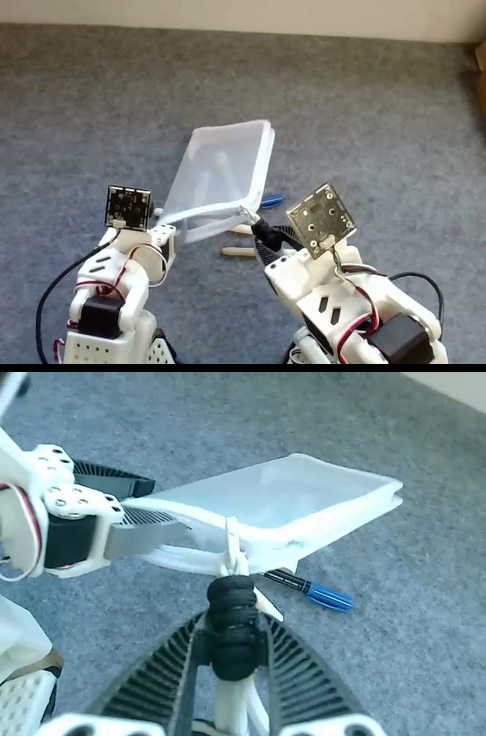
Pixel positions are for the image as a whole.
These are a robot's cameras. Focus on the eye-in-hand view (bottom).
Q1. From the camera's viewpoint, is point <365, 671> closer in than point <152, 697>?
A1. No.

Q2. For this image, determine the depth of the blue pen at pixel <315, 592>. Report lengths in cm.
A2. Depth: 29.6 centimetres.

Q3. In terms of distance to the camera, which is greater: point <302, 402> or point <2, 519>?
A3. Point <302, 402> is deeper.

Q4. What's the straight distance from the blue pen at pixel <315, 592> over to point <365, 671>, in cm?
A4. ~7.4 centimetres

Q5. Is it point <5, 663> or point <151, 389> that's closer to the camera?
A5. Point <5, 663>, by the look of it.

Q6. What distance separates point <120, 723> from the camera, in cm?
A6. Roughly 7.3 centimetres.

